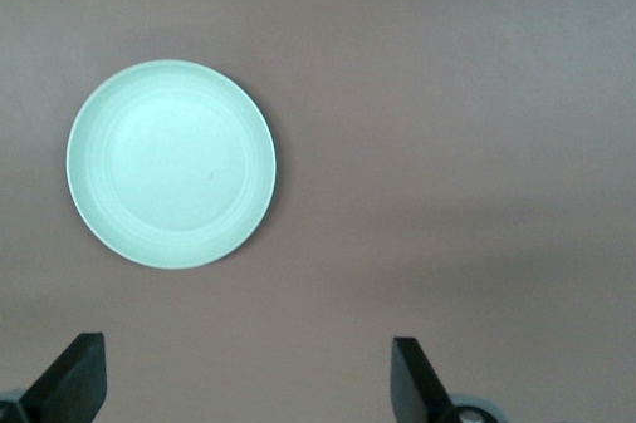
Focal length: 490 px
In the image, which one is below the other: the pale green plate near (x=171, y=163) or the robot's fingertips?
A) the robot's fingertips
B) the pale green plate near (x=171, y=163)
A)
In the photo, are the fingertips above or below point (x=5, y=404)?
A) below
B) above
B)
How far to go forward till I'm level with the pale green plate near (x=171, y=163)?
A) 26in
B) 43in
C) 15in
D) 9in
C)
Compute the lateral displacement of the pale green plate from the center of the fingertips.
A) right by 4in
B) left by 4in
B)
